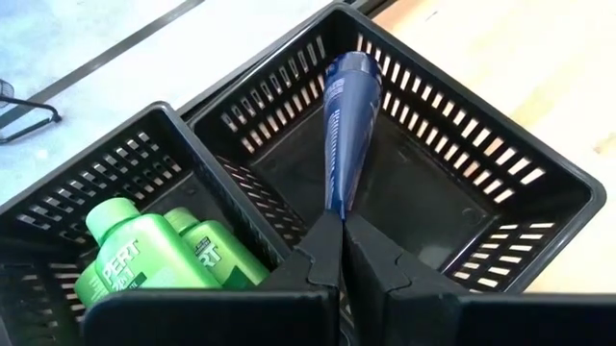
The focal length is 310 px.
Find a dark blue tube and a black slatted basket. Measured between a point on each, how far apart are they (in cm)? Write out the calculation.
Dark blue tube: at (347, 125), depth ~ 11.8 cm
Black slatted basket: at (577, 192), depth ~ 13.0 cm
Difference across the image ~ 10.2 cm
Depth difference = 13.0 - 11.8 = 1.2 cm
Distance = sqrt(difference across the image**2 + depth difference**2) = sqrt(10.2**2 + 1.2**2) = 10.3 cm
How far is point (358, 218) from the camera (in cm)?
9.7
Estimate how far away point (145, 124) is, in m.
0.162
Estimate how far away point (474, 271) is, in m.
0.147
